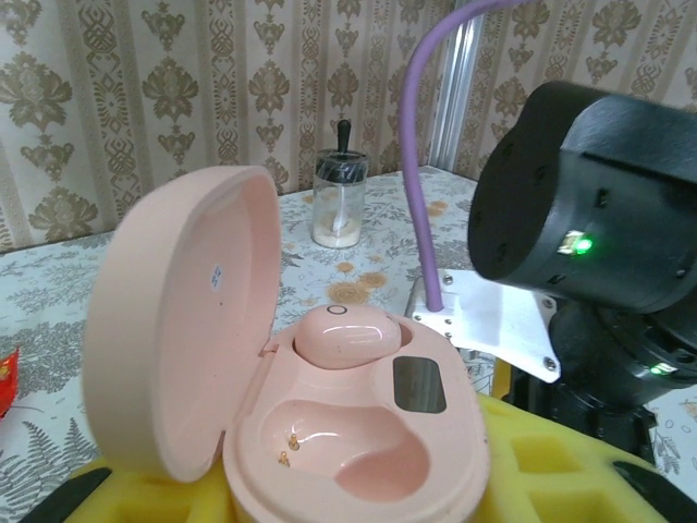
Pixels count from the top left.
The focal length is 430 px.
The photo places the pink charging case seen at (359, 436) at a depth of 66 millimeters.
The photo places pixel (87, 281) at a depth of 421 millimeters.
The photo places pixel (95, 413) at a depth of 47 millimeters.
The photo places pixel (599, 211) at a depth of 123 millimeters.
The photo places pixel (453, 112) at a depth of 878 millimeters.
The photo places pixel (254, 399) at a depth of 69 millimeters.
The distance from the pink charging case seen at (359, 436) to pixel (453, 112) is 904 millimeters.
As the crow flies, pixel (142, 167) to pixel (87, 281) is 176 millimeters.
